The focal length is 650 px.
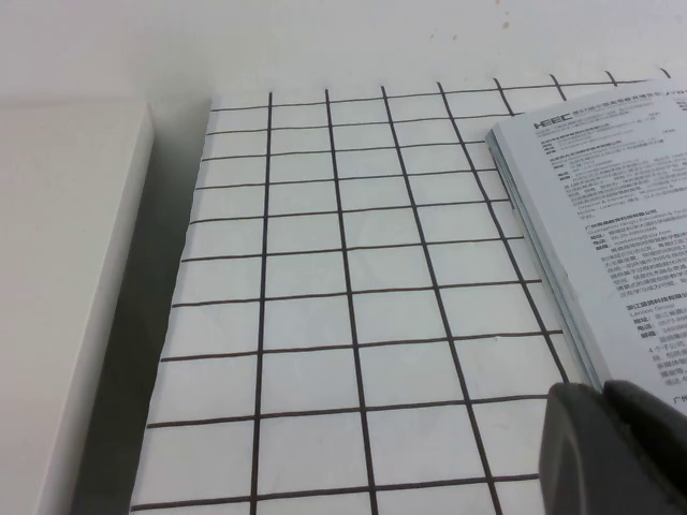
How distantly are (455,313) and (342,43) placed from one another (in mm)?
281

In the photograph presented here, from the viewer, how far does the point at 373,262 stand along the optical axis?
38.5 cm

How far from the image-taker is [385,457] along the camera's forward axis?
0.287m

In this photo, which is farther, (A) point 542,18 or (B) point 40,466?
(A) point 542,18

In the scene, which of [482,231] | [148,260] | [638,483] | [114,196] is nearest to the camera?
[638,483]

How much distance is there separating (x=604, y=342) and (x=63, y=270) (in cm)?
31.0

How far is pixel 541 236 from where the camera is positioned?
396 mm

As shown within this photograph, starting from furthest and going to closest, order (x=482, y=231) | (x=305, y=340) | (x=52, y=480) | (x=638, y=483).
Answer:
(x=482, y=231)
(x=305, y=340)
(x=52, y=480)
(x=638, y=483)

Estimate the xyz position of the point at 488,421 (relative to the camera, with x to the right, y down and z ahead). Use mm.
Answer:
(69, 72, 300)

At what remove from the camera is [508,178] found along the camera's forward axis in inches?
17.53

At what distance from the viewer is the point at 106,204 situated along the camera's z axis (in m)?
0.446

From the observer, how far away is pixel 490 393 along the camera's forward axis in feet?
1.022

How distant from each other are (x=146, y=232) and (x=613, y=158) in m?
0.424

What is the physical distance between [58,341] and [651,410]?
32.1cm

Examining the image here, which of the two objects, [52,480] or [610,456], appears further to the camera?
[52,480]

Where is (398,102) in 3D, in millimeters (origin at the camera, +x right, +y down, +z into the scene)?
(49, -135, 535)

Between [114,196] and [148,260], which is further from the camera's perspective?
[148,260]

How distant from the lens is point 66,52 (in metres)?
0.520

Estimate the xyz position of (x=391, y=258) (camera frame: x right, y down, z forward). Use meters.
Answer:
(0.031, -0.005, 0.387)

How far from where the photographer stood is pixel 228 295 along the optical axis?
0.366 meters

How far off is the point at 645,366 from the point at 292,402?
173 millimetres

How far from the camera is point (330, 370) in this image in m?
0.324

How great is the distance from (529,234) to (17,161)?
1.226 feet
